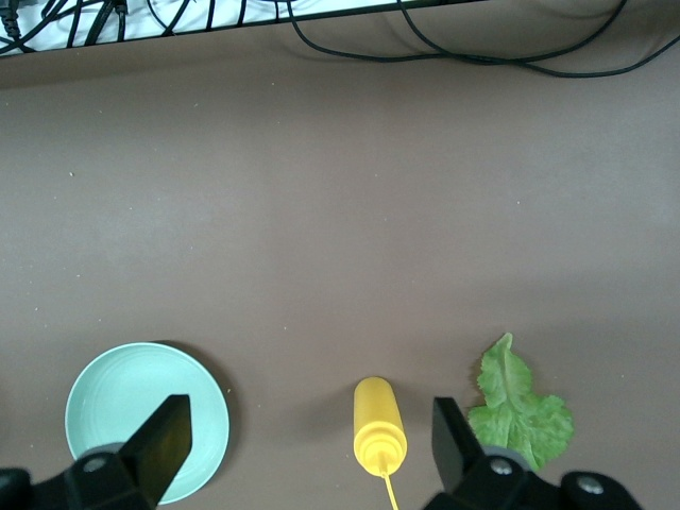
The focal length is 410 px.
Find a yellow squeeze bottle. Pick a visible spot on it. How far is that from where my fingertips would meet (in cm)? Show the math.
Where the fingertips would meet: pixel (315, 406), depth: about 16.4 cm
Yellow squeeze bottle: pixel (379, 422), depth: about 36.9 cm
Forward = object depth - fingertip depth = 36.9 - 16.4 = 20.5 cm
Right of the fingertips: about 4.4 cm
Down from the fingertips: about 8.9 cm
Distance = sqrt(forward^2 + right^2 + down^2) = sqrt(20.5^2 + 4.4^2 + 8.9^2) = 22.8 cm
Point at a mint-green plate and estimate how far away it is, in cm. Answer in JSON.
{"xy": [138, 409], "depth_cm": 50.8}
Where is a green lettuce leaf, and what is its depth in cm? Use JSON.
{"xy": [522, 409], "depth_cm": 48.3}
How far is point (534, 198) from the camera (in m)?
0.49
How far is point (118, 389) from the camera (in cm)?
50.6
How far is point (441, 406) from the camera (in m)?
0.14
